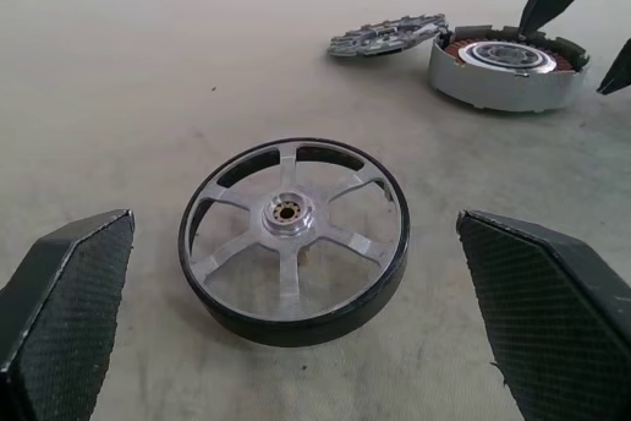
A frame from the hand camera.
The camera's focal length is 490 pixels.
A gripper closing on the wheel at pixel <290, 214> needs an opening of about 3.2in.
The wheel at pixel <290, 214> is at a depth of 7.1in.
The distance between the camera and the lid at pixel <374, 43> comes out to 15.0in.
